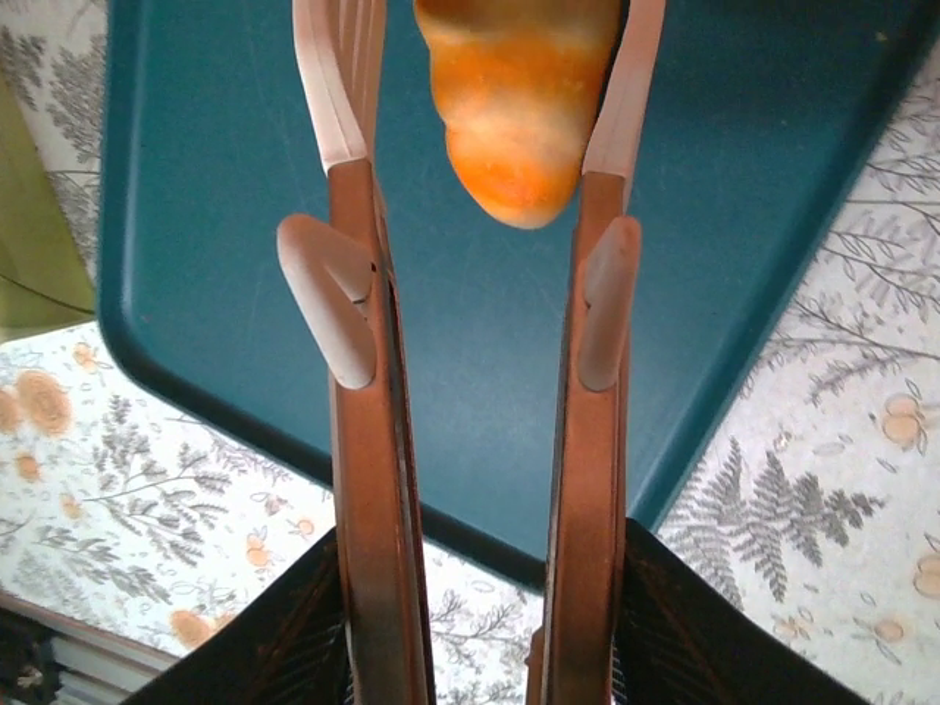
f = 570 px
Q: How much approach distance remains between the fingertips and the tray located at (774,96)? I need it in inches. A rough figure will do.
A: 4 inches
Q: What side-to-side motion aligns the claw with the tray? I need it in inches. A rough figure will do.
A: 3 inches to the right
